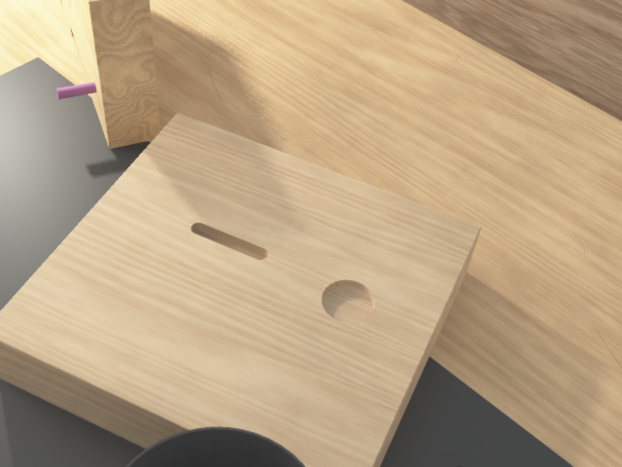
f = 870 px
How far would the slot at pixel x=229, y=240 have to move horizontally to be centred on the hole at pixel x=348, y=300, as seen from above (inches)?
3.0 in
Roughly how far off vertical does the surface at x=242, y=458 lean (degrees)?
1 degree
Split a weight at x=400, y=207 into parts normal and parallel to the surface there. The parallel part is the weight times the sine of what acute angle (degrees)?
0 degrees
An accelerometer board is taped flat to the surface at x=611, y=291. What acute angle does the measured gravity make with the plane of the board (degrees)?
90 degrees
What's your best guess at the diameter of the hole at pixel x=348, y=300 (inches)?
1.1 in
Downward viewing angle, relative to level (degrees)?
49 degrees
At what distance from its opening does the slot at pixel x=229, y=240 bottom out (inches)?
0.3 in
